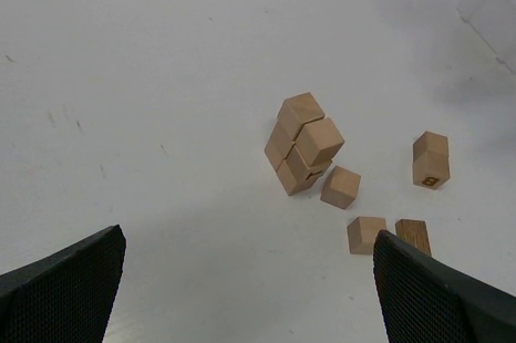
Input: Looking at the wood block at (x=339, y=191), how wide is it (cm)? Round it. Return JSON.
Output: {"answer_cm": 4}
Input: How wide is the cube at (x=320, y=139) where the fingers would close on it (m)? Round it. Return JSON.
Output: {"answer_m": 0.04}
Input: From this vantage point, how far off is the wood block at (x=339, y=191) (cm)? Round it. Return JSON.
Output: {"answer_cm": 45}
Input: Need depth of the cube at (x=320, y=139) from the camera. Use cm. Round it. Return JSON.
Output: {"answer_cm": 39}
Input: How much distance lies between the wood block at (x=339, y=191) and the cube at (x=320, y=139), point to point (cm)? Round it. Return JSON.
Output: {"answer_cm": 8}
